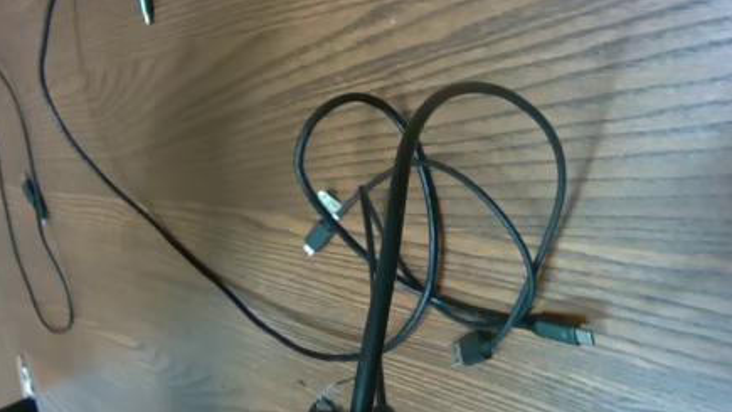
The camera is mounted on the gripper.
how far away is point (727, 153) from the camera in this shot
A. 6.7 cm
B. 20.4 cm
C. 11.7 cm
B
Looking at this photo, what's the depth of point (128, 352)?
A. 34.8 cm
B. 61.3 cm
B
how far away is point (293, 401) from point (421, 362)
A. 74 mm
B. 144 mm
B
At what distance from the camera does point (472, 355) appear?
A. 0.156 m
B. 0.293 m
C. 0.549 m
B
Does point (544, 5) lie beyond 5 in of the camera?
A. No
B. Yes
B
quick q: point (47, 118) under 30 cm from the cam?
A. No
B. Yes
A
